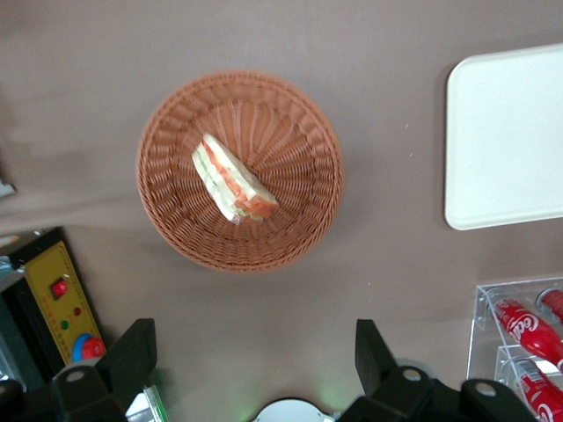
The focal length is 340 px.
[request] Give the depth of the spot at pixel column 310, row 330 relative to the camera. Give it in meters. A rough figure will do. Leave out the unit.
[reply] 0.64
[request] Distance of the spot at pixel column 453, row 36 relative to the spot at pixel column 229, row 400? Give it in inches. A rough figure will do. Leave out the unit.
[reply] 30
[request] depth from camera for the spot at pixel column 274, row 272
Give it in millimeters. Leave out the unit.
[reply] 597
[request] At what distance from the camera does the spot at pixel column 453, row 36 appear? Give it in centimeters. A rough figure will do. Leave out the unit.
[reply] 48
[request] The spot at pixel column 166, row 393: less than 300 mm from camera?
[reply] No.
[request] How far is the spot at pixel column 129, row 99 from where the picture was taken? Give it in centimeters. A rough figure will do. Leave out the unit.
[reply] 50
